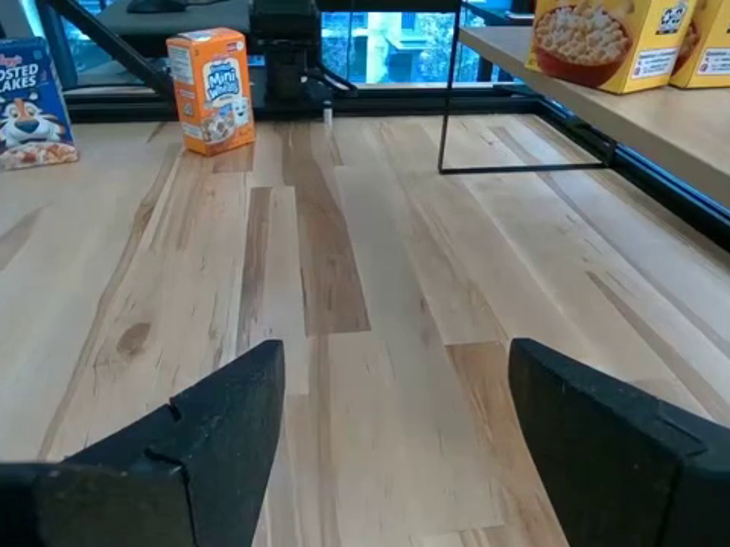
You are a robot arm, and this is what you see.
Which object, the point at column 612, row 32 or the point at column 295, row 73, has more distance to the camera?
the point at column 295, row 73
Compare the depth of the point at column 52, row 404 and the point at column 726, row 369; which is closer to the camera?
the point at column 52, row 404
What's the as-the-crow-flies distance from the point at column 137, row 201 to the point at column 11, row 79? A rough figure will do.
0.18 meters
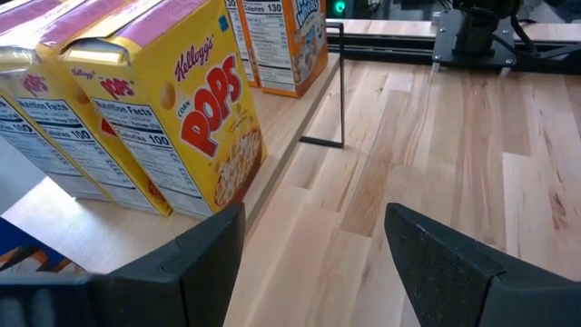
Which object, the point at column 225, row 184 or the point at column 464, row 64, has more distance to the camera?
the point at column 464, row 64
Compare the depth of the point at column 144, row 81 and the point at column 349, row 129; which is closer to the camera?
the point at column 144, row 81
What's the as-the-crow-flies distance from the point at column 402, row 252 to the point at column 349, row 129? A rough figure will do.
0.38 meters
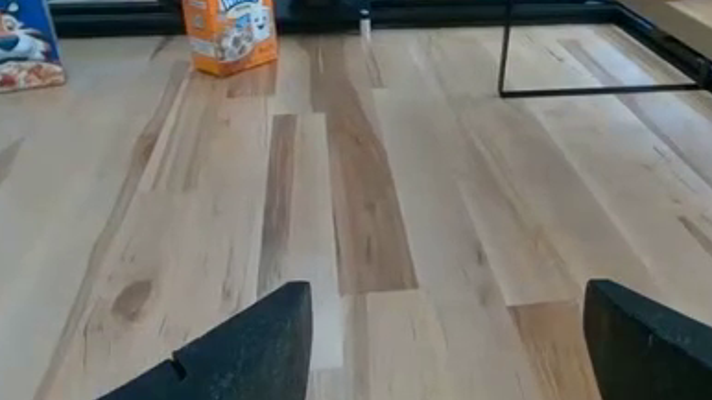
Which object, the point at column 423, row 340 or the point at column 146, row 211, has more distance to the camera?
the point at column 146, row 211
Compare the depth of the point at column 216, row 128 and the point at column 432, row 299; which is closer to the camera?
the point at column 432, row 299
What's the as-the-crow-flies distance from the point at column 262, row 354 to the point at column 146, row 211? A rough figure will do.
0.34 meters
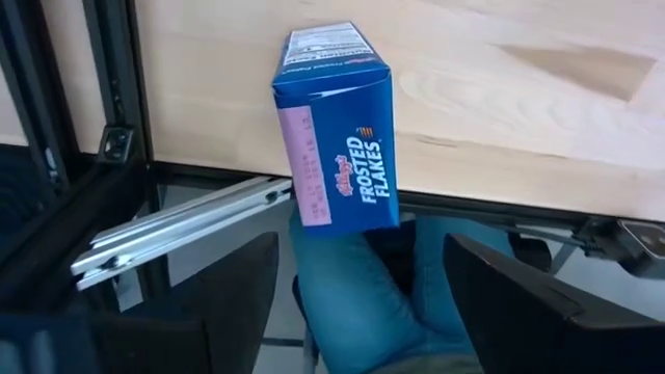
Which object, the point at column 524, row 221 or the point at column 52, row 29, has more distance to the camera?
the point at column 524, row 221
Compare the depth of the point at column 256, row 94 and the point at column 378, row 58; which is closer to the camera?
the point at column 378, row 58
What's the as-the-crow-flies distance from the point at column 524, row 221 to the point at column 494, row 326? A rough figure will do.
0.27 meters
